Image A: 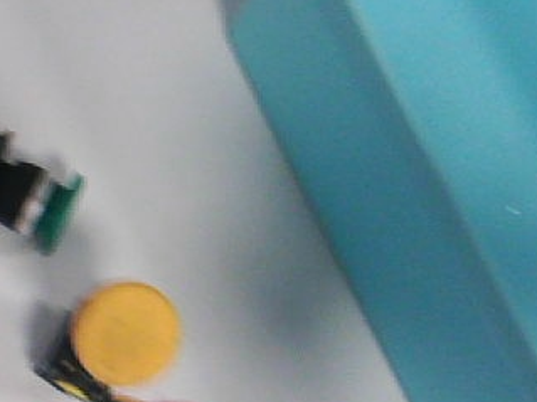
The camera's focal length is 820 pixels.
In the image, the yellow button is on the left.
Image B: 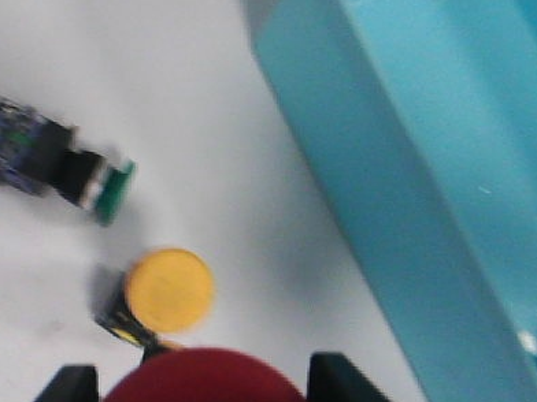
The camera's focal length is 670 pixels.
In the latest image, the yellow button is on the left.
